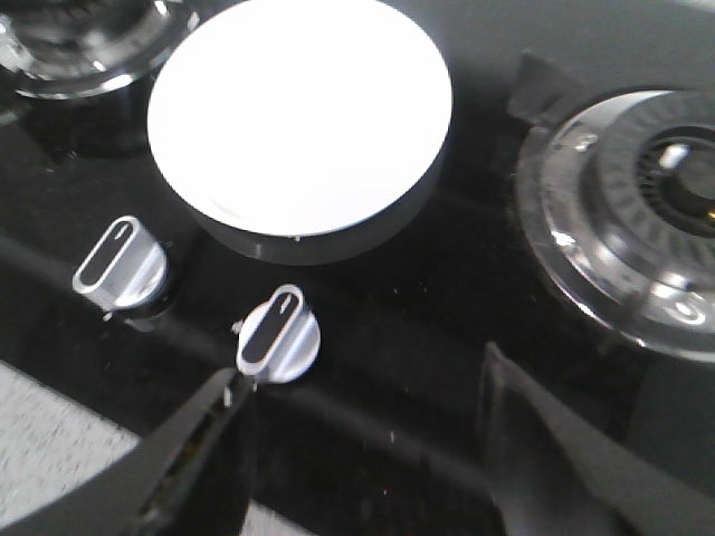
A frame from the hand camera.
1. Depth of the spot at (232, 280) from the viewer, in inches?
12.0 in
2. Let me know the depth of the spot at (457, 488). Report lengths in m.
0.251 m
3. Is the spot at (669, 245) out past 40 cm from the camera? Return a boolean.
false
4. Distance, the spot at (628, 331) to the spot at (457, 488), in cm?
11.2 cm
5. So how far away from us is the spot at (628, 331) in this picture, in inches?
10.5 in
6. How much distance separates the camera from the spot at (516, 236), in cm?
29.8 cm
